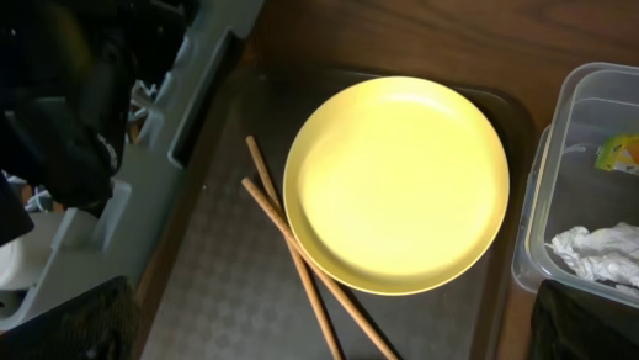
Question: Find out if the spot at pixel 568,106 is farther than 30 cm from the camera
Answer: no

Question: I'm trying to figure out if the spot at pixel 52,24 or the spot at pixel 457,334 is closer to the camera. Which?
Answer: That's the spot at pixel 52,24.

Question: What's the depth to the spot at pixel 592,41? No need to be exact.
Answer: Its depth is about 33 cm.

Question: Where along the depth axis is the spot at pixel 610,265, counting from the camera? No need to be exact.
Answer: About 27 cm from the camera.

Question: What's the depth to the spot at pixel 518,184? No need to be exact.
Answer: Somewhere near 32 cm.

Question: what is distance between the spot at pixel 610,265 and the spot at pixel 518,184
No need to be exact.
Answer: The distance is about 8 cm.

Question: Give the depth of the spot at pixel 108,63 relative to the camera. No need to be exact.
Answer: Looks like 21 cm.

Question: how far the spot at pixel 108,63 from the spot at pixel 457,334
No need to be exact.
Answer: I'd say 30 cm.

